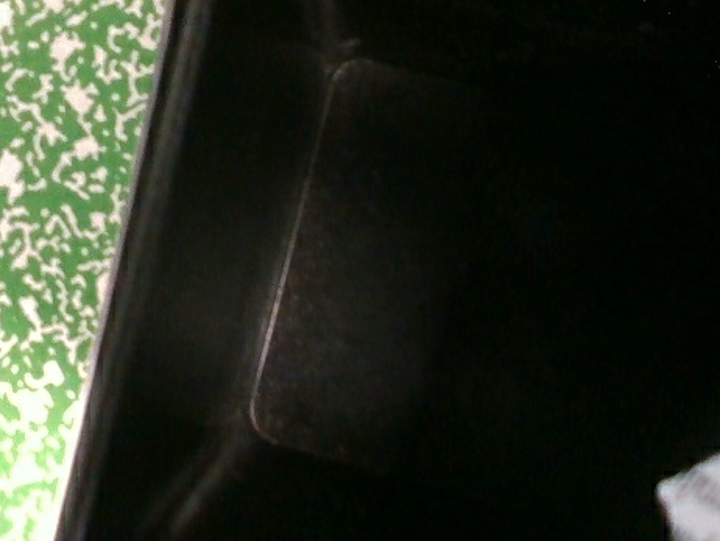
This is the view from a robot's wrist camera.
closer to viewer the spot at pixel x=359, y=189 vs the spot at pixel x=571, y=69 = The spot at pixel x=571, y=69.
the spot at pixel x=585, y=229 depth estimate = 21 cm.
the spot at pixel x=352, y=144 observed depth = 21 cm.
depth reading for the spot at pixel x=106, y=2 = 21 cm.
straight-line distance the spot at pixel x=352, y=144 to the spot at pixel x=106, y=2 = 6 cm.
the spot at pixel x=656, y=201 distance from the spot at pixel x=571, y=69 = 5 cm.
